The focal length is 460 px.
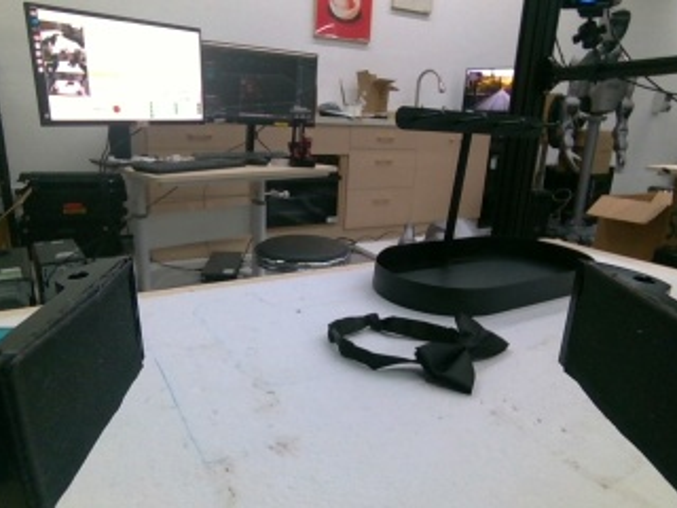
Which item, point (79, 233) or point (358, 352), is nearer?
point (358, 352)

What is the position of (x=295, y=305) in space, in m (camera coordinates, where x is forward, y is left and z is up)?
(0.462, 0.044, -0.052)

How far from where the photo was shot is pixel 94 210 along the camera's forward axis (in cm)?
248.9

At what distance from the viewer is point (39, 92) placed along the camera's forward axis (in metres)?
1.376

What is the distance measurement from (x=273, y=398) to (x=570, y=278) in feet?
1.243

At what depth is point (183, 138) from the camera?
2.463 meters

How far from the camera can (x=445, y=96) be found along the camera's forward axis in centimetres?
389.9

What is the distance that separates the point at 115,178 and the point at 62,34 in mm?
1164

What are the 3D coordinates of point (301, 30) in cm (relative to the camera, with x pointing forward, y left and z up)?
(333.5, 27.4, 163.2)

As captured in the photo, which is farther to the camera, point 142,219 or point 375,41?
point 375,41

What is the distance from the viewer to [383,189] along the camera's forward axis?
3.273 meters

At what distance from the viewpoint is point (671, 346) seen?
0.241 feet

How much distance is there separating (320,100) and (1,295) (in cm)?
269.8

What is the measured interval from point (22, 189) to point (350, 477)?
276.9cm

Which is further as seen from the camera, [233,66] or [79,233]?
[79,233]

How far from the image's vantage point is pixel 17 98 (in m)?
2.500

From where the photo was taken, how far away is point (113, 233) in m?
2.525
